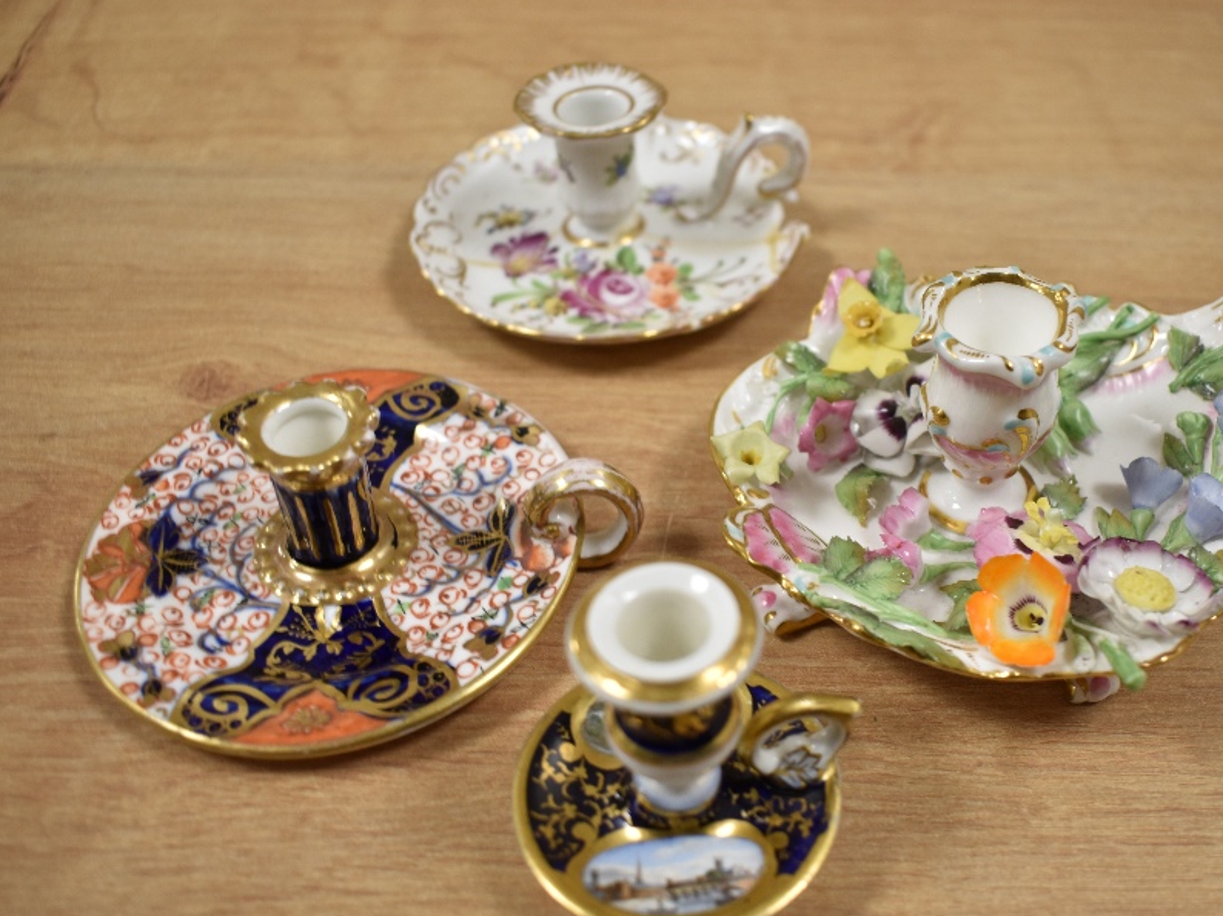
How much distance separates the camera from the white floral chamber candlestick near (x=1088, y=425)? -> Its depth is about 427 millimetres.
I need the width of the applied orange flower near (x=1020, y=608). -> Something like 21 millimetres.
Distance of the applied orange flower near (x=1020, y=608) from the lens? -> About 379 millimetres from the camera.
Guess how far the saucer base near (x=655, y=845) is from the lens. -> Estimated at 363 millimetres.
